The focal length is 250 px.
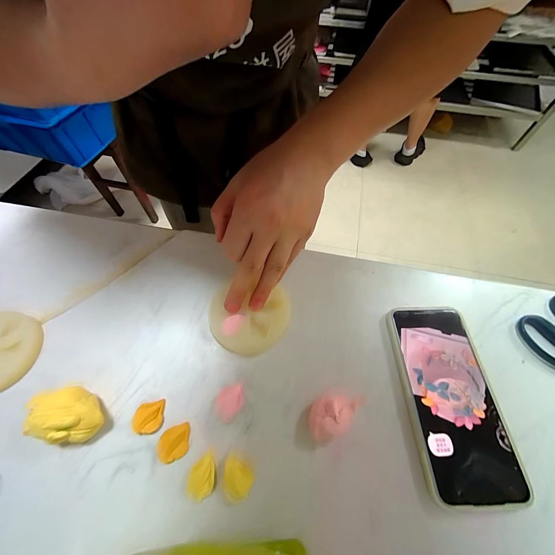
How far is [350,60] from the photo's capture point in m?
1.38

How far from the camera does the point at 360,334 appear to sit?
0.877ft

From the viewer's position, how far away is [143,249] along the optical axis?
1.032 feet

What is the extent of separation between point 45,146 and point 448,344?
1.26 m

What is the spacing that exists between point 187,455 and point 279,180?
0.808 ft

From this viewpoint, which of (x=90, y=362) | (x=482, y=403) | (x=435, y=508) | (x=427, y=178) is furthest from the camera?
(x=427, y=178)

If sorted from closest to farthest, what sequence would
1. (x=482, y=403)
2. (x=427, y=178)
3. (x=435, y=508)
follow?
1. (x=435, y=508)
2. (x=482, y=403)
3. (x=427, y=178)

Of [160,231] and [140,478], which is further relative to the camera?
[160,231]

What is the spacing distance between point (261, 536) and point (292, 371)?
0.396 feet

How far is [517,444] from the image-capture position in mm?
209

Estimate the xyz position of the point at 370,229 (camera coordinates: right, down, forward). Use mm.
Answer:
(543, -279, 1471)

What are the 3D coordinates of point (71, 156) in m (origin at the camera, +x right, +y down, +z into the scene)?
(-0.732, -0.429, 0.900)

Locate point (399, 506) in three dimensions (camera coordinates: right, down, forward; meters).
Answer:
(0.097, 0.181, 0.200)

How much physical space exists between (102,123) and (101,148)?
89 mm

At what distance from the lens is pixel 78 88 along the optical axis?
0.531 ft

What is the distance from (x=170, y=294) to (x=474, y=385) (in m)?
0.32

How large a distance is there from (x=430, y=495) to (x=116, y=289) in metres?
0.35

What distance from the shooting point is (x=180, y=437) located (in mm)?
216

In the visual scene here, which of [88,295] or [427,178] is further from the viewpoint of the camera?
[427,178]

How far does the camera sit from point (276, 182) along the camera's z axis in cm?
22.0

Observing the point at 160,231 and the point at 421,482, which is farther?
the point at 160,231

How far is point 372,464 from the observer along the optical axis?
0.699ft

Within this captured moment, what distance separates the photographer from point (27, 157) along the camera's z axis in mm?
1332
